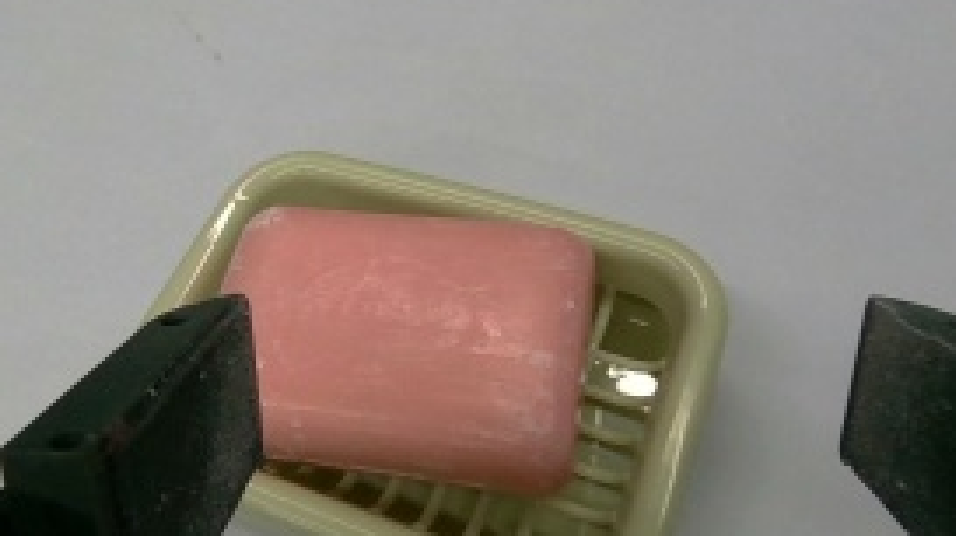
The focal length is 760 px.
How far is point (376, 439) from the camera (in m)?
0.14
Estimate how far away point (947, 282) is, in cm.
18.7
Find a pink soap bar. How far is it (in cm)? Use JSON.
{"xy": [421, 313], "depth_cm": 14.7}
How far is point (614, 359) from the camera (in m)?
0.16
